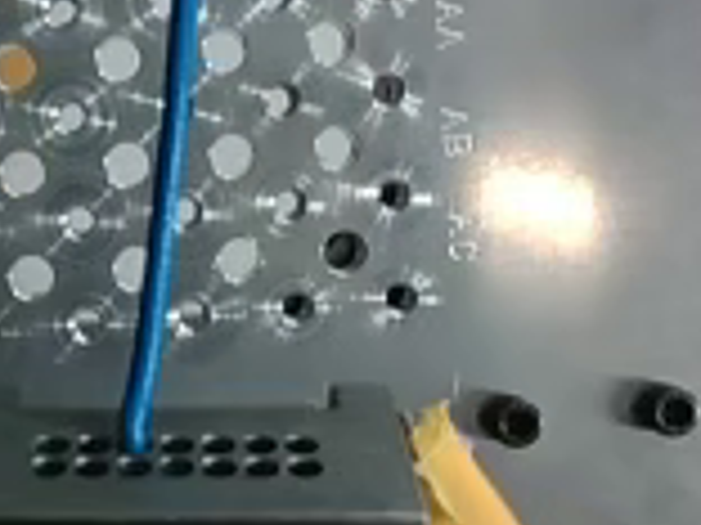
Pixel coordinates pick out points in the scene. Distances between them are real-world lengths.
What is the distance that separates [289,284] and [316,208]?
0.050 ft

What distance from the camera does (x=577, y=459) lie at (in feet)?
0.890

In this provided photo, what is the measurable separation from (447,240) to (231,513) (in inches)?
6.31

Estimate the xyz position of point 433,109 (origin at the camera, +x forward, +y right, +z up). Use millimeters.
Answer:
(261, 15, 29)

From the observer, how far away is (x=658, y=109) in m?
0.268

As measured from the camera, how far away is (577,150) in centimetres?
26.6

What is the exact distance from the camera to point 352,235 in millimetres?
260

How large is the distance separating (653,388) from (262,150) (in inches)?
3.49

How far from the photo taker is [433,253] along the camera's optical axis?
0.863ft

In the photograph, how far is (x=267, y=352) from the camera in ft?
0.849

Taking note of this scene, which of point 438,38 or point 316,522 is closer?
point 316,522

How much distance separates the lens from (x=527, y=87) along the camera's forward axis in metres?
0.263

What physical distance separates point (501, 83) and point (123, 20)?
7.2 cm

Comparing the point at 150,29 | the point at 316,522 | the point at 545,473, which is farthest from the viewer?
the point at 545,473

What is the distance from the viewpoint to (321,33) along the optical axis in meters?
0.255

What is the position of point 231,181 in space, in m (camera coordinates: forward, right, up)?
(0.255, -0.022, 0.015)

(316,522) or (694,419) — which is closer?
(316,522)

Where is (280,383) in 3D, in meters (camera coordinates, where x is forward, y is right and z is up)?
(0.260, -0.013, -0.023)

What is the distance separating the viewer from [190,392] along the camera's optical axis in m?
0.257

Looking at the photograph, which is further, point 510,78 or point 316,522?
point 510,78

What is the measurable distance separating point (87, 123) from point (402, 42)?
6.1 centimetres

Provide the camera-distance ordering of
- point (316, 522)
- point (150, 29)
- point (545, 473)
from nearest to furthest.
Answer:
1. point (316, 522)
2. point (150, 29)
3. point (545, 473)
